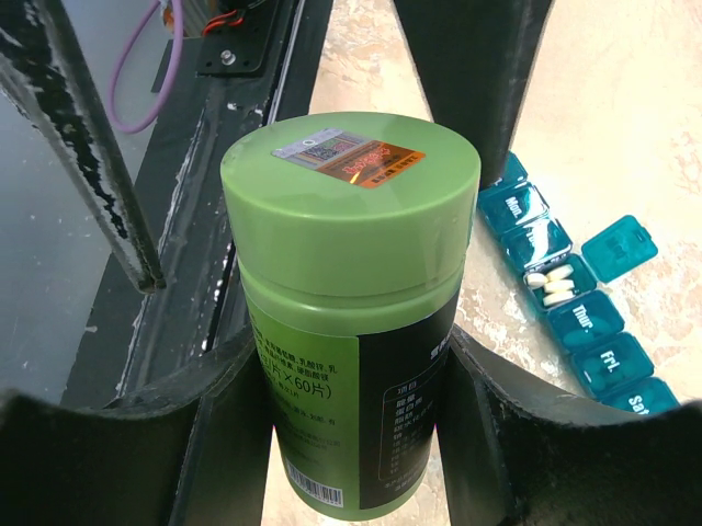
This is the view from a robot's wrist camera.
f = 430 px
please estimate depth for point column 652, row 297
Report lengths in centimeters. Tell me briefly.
Point column 652, row 297 has a depth from the camera of 27.8 centimeters.
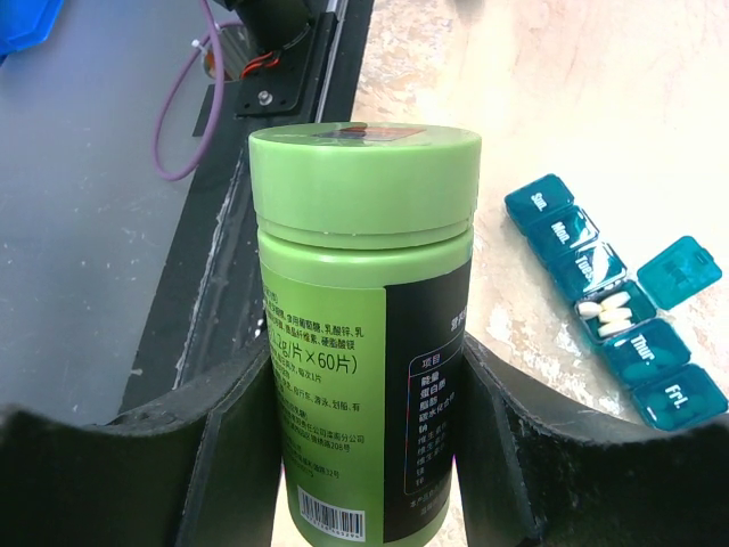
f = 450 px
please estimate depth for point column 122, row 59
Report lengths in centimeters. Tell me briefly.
Point column 122, row 59 has a depth from the camera of 53.5 centimeters.
